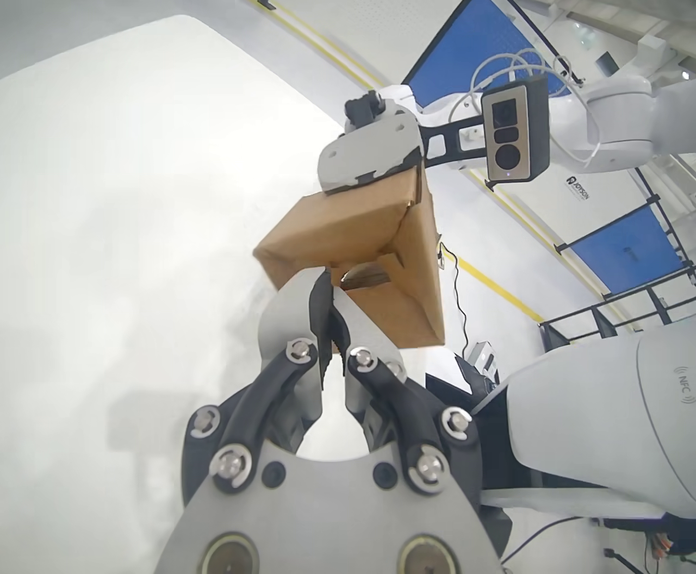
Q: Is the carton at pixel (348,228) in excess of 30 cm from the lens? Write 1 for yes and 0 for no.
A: 0
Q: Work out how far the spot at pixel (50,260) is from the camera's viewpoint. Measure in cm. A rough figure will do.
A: The camera is 19 cm from the spot at pixel (50,260).
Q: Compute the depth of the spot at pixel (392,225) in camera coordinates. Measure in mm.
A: 114 mm.
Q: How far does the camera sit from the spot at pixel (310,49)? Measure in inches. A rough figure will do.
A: 85 in or so.
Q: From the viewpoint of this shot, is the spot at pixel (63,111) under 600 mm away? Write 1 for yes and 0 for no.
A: 1
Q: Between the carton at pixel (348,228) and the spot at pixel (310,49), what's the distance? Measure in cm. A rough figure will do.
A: roughly 290 cm
